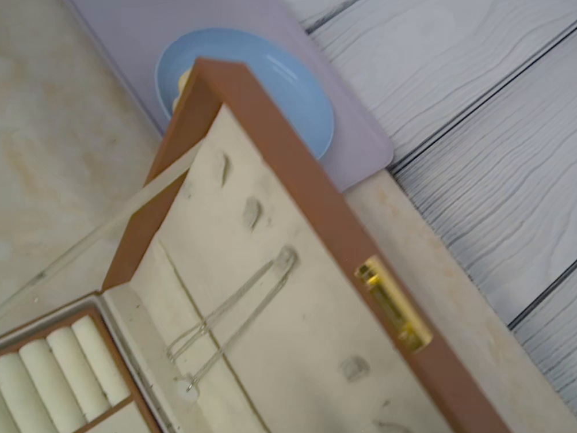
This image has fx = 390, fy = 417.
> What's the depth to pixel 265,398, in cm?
19 cm.
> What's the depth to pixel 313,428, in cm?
17 cm.
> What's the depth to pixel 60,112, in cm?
38 cm.
